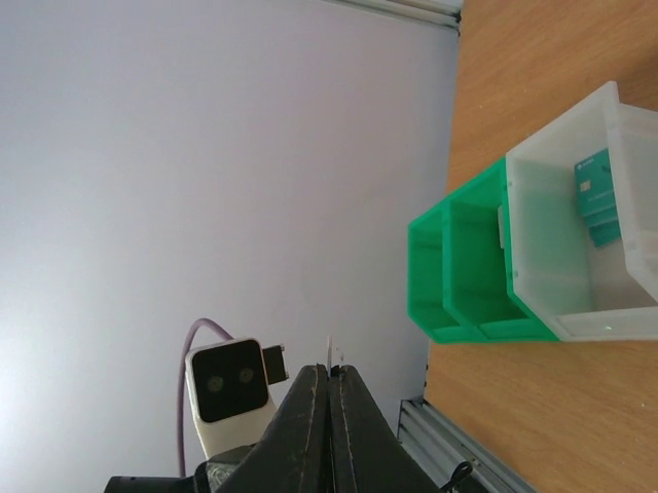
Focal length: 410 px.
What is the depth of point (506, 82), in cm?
54.6
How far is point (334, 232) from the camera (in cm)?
71.9
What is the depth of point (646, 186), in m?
0.272
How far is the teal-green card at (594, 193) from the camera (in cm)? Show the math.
Actual size ≈ 8.2 cm
Edges: (589, 157), (602, 245)
Size in the image = √((602 - 589)² + (245 - 157)²) = 89 px
Distance = focal length × actual size / size in the image = 410 × 8.2 / 89 = 37.8 cm
